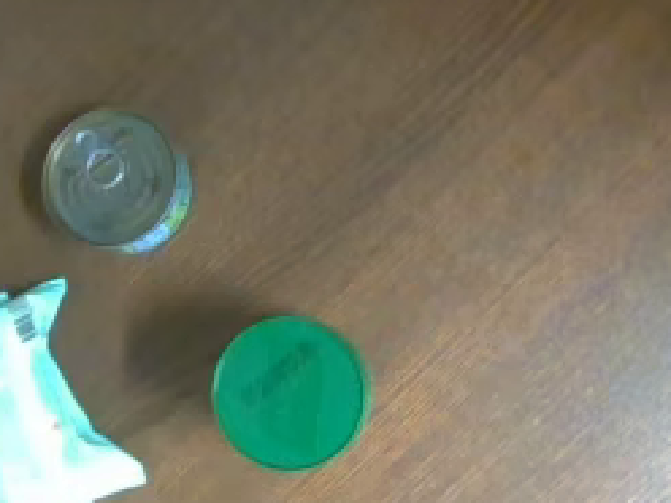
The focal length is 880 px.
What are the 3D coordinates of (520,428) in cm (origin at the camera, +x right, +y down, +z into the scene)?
(8.7, 8.6, 45.1)

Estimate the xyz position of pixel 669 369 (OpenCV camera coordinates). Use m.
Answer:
(0.154, 0.056, 0.450)

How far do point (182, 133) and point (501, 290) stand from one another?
7.40 inches

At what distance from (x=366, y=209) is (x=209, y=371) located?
0.391ft

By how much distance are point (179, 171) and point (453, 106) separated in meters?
0.146

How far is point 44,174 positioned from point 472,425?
25.4cm

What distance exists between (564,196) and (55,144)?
10.30 inches

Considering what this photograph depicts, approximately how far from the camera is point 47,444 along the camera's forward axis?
1.420 ft

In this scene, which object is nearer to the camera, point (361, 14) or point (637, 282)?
point (637, 282)

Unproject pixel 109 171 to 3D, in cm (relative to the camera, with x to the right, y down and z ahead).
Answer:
(-11.9, -4.2, 45.0)

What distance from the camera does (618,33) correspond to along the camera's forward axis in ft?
1.554

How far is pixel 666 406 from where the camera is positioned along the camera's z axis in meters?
0.448

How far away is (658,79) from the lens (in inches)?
18.46

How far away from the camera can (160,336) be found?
47.0cm

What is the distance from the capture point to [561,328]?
0.456 m

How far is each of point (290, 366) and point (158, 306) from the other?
12.2 centimetres

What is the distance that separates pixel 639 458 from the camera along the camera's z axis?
44.5 cm

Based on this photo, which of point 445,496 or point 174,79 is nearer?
point 445,496

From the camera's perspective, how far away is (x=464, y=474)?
0.450 meters

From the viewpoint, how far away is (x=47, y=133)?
0.491 meters
